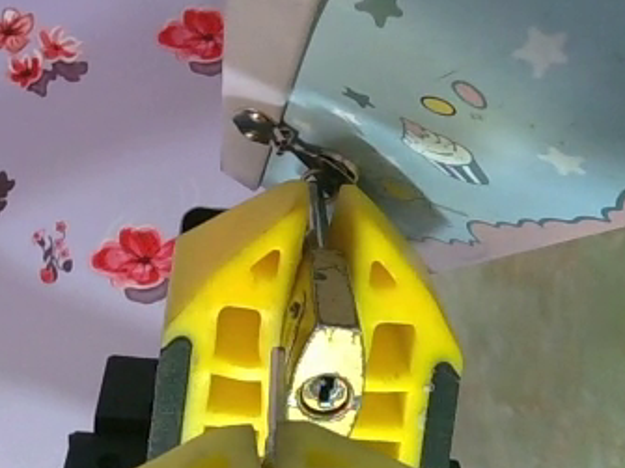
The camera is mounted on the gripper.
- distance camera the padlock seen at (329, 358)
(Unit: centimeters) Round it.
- Looks like 14 cm.
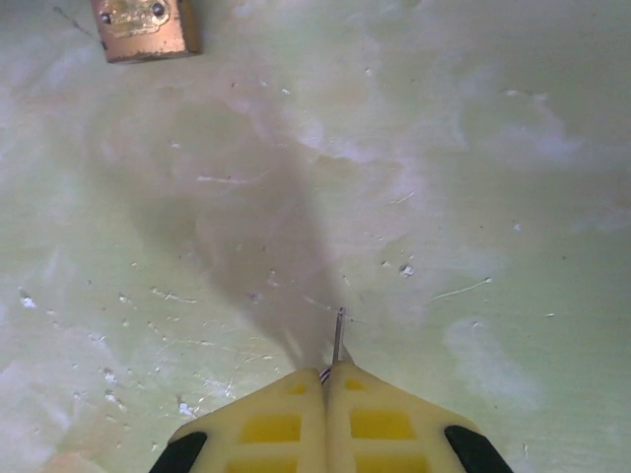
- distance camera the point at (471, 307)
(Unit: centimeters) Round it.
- Looks like 9 cm.
